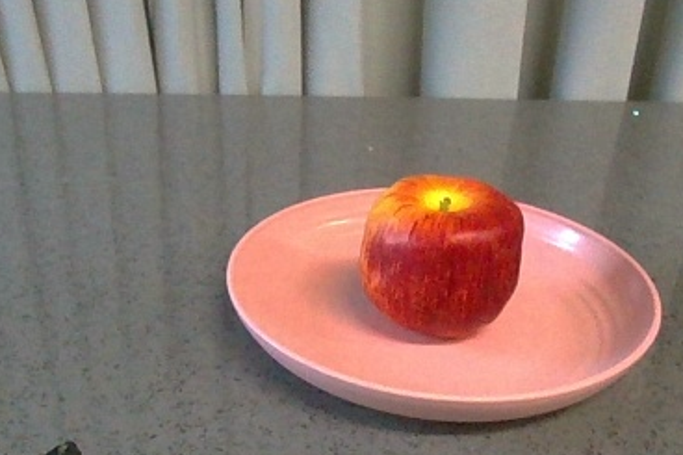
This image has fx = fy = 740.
Input: Reading the photo left to right like a line of English text, do you come to the plate seen at x=581, y=318 after or before the photo's centre?
Output: After
Input: Moving the plate seen at x=581, y=318 away from the photo's centre by pushing: which side is the pusher on, left or right?
Output: Left
